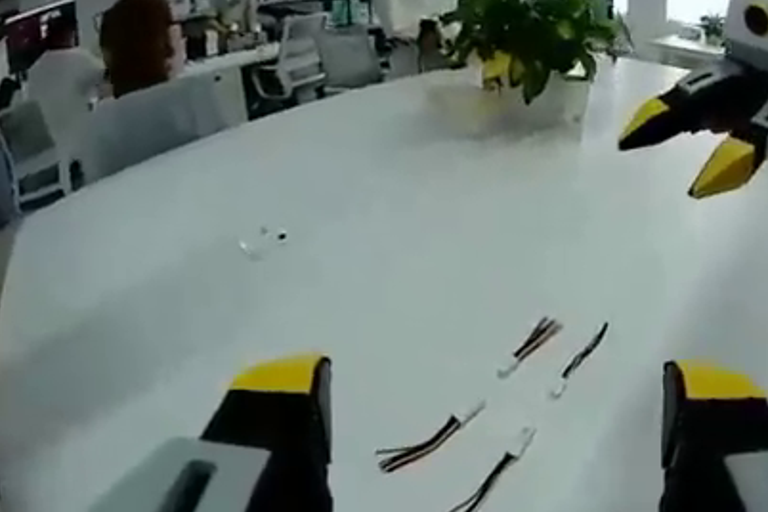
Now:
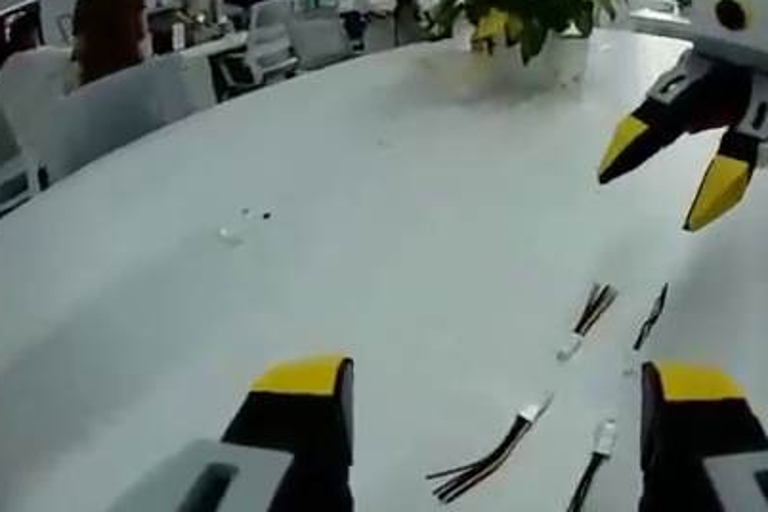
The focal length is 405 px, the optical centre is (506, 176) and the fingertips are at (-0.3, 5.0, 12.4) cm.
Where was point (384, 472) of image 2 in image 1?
[359, 463]
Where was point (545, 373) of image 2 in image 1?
[484, 385]
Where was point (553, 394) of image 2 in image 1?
[485, 403]
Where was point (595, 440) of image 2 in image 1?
[510, 443]
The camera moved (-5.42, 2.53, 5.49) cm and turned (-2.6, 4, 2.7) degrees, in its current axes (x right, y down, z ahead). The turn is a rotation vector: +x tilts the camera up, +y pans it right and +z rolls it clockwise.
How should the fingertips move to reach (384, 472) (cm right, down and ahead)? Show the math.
Same point in image 1: (359, 463)
Lens distortion: too large to triangulate
Depth ~ 16.5 cm
Right of the camera ~ -6.5 cm
Down from the camera ~ 15.7 cm
Offset = (right, down, depth) - fingertips = (-6.5, 15.7, 16.5) - (-0.3, 5.0, 12.4) = (-6.2, 10.7, 4.1) cm
If I closed now, would that point be between the fingertips? no
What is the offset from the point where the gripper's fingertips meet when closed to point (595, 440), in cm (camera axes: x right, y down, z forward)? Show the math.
Same point in image 1: (510, 443)
Lens distortion: too large to triangulate
Depth ~ 18.7 cm
Right of the camera ~ 4.9 cm
Down from the camera ~ 14.7 cm
Offset = (right, down, depth) - fingertips = (4.9, 14.7, 18.7) - (-0.3, 5.0, 12.4) = (5.2, 9.7, 6.3) cm
If I closed now, would that point be between the fingertips? no
